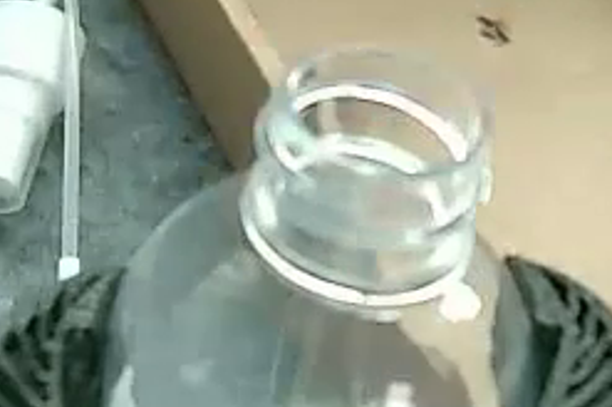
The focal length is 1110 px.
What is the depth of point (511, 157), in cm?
27.2
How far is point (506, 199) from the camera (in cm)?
26.5
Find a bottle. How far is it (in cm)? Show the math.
Position in the image: (323, 385)
Opposite edges: (110, 356), (538, 390)
Size in pixels = √((538 - 110)² + (390 - 356)²) = 429 px
True size ≈ 4.2 cm
Depth = focal length × true size / size in pixels = 1110 × 4.2 / 429 = 10.9 cm
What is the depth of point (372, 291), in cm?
10.0
